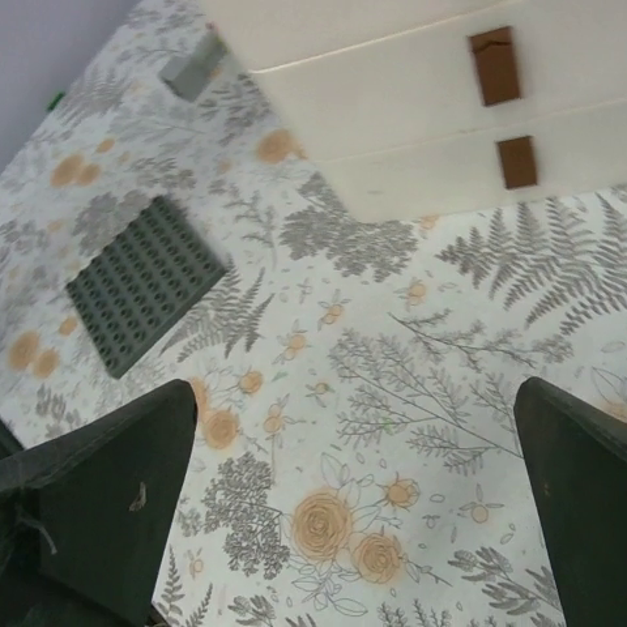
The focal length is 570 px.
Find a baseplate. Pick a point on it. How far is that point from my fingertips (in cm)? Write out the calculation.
Where the fingertips would meet: at (355, 389), depth: about 14.9 cm
Baseplate: at (154, 271), depth: about 48.7 cm
Ahead = object depth - fingertip depth = 48.7 - 14.9 = 33.8 cm
Right of the fingertips: about -17.5 cm
Down from the fingertips: about -6.1 cm
Total distance = sqrt(ahead^2 + right^2 + down^2) = sqrt(33.8^2 + (-17.5)^2 + (-6.1)^2) = 38.5 cm
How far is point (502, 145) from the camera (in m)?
0.331
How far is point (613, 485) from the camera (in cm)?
9.2
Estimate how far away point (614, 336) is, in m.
0.322
